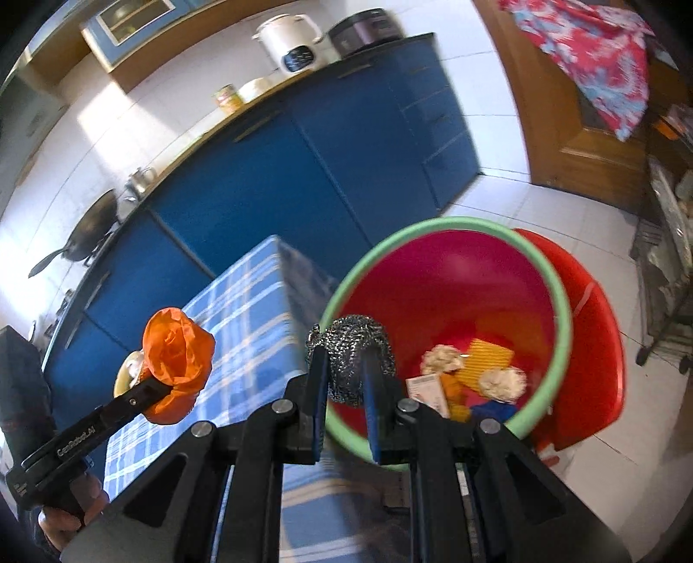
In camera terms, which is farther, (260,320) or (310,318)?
(310,318)

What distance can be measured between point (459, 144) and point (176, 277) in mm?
1236

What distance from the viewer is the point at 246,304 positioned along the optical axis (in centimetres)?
35.4

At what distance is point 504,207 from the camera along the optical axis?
3.147 feet

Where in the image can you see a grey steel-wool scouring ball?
(353,355)

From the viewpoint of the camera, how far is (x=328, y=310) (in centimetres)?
29.3

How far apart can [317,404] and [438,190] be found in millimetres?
1144

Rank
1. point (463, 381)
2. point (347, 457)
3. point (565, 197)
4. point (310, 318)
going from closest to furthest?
point (347, 457) → point (310, 318) → point (463, 381) → point (565, 197)

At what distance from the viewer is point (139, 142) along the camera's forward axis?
2.478 feet

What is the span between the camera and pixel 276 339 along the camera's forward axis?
0.897 ft

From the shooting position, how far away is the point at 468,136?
1.029 meters

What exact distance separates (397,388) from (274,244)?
399 mm

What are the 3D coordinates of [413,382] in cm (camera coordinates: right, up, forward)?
(10.7, -14.7, 38.4)

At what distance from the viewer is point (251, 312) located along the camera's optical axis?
1.090 ft

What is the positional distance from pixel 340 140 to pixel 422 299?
2.075 feet

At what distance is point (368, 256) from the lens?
1.008ft

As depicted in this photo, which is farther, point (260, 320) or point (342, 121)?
point (342, 121)

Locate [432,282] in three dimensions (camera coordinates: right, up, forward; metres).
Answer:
(0.113, 0.006, 0.329)
